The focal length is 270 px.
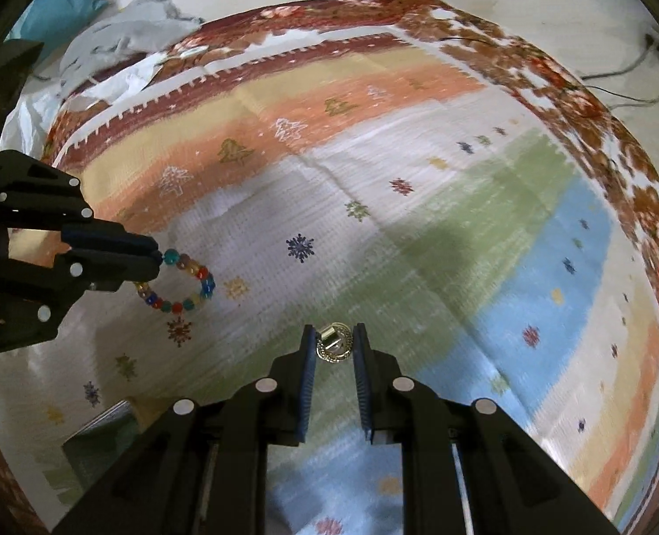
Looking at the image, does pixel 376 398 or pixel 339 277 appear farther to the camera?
pixel 339 277

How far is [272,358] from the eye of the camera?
0.184 m

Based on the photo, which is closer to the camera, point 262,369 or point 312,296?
point 262,369

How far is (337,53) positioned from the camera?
0.363 metres

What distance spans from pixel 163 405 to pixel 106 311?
9.7 centimetres

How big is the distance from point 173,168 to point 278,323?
19.9cm

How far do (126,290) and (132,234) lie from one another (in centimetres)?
10.1

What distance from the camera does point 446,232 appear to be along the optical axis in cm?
23.0

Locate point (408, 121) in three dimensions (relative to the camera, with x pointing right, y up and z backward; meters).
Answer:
(0.096, 0.181, -0.288)

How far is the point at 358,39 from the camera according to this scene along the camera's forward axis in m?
0.401

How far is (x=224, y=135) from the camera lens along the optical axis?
261 mm

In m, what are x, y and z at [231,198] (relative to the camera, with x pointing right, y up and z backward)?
(-0.089, 0.063, -0.229)

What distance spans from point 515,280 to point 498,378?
0.096m

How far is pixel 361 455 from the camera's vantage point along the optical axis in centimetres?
15.8

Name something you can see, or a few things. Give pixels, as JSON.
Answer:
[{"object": "small gold ring", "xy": [335, 344]}, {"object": "bead bracelet", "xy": [182, 286]}]

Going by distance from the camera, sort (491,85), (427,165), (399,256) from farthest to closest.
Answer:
(491,85), (427,165), (399,256)

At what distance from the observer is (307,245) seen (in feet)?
0.711

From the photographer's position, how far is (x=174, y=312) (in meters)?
0.185
